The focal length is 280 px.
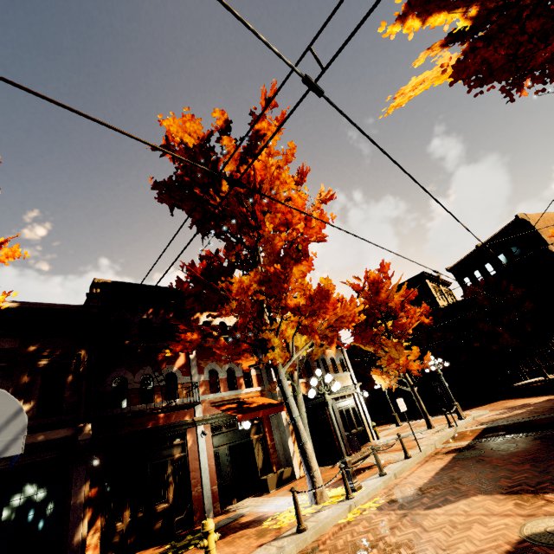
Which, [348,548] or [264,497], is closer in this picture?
[348,548]

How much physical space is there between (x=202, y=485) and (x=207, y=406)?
9.21 feet

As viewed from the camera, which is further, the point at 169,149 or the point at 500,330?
the point at 500,330

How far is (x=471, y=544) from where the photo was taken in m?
4.55

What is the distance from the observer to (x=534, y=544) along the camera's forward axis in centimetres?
412

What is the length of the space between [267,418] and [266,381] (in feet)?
5.84

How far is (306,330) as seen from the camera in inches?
357

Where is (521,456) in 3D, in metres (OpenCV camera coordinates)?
(6.95, 5.10, 7.87)

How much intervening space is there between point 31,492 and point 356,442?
1360 cm

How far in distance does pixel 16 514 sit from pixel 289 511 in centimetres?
706

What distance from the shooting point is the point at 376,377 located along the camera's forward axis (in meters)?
18.0

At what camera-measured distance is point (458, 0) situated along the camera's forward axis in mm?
5480

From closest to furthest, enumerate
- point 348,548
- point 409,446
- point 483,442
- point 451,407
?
point 348,548 < point 483,442 < point 409,446 < point 451,407

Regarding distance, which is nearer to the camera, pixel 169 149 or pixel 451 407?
pixel 169 149

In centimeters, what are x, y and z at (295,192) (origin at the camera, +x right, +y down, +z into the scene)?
(84, -381, 1250)

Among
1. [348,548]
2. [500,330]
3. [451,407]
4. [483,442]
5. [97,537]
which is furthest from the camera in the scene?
[500,330]

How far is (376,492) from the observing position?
8.24 metres

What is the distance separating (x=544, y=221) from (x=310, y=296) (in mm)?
32327

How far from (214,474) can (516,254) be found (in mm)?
34201

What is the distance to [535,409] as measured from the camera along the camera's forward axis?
534 inches

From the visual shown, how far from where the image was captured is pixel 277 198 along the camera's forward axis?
11.0 metres

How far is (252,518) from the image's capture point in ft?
28.9

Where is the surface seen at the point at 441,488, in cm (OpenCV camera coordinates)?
(427, 551, 721)
